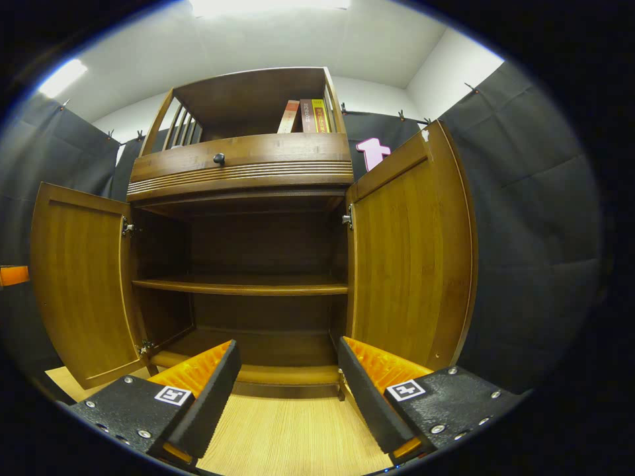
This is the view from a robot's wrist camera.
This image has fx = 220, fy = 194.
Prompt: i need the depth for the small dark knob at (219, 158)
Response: 15.6 in from the camera.

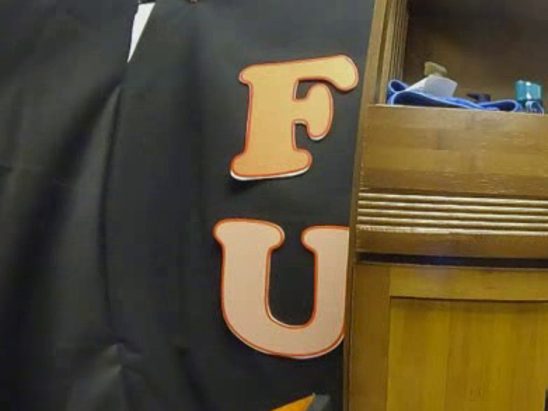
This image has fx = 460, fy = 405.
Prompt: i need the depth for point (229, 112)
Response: 40.3 in from the camera.

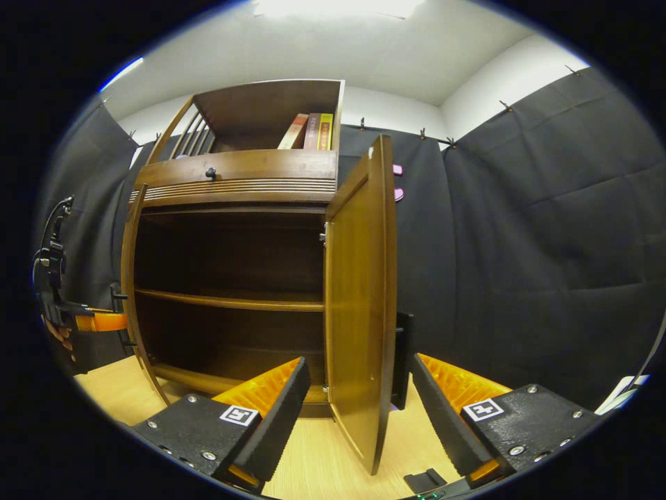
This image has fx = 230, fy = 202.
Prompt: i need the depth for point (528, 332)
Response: 20.6 in from the camera.

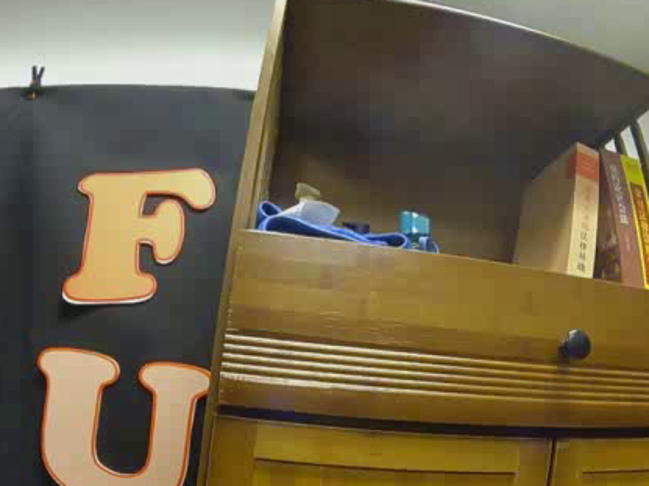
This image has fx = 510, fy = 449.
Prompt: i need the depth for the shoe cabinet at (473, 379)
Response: 13.8 in from the camera.

